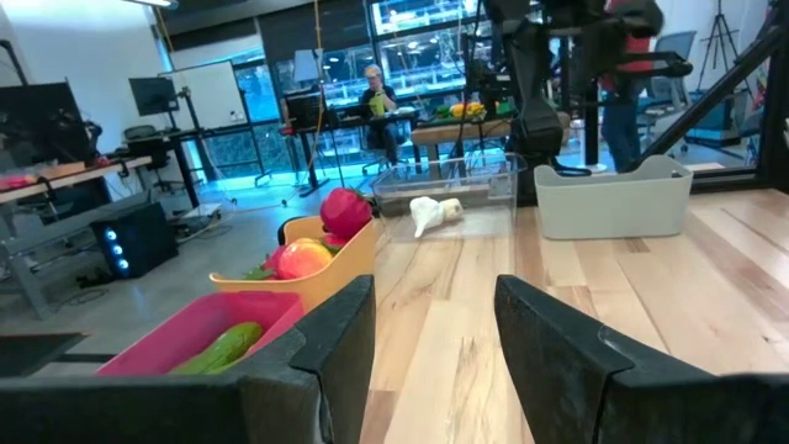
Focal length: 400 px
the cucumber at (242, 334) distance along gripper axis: 23.1 cm
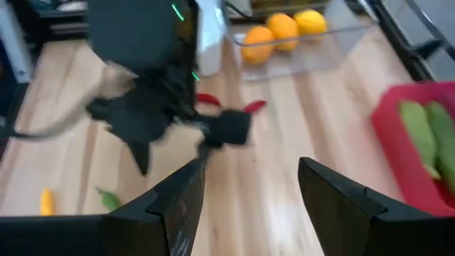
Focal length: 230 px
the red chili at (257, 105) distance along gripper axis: 29.5 cm
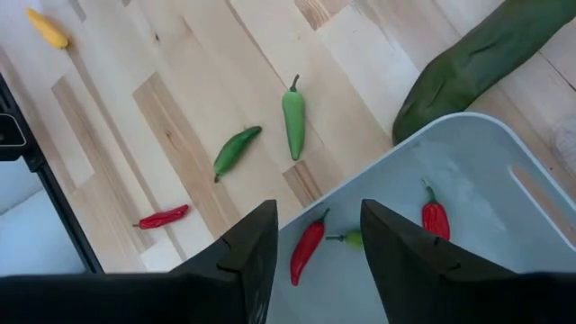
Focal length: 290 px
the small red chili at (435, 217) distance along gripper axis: 8.0 cm
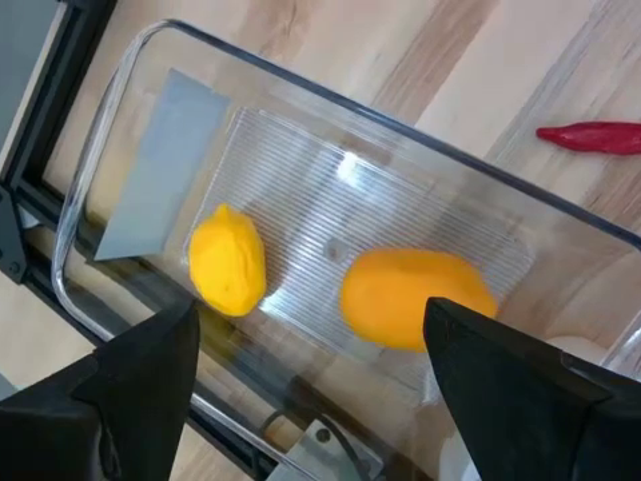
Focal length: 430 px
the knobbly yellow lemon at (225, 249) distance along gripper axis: 14.6 cm
